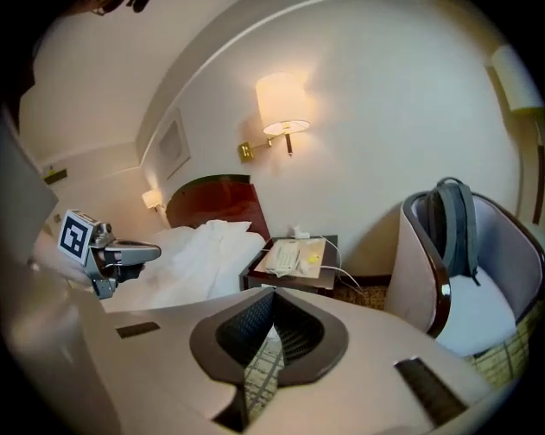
Prompt: camera to the point at (159, 211) distance pls
Response: 204.9 centimeters

Prompt: distance camera the point at (343, 122)
Response: 56.9 centimeters

Prompt: Out of the point at (328, 198) and the point at (227, 182), which one is the farther away?
Response: the point at (227, 182)

